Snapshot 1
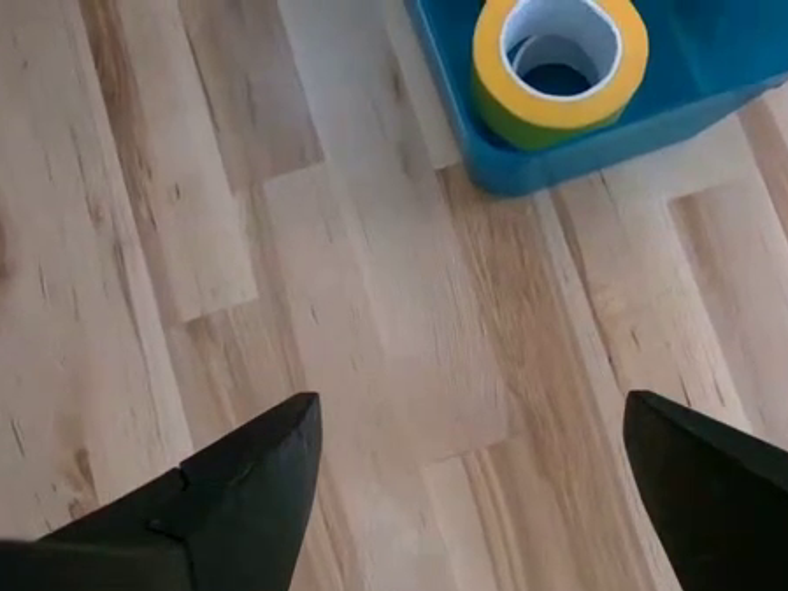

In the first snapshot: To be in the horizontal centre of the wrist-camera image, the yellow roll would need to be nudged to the left.
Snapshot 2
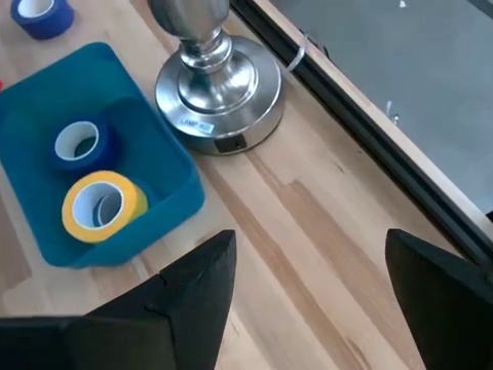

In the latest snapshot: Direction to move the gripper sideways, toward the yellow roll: left.
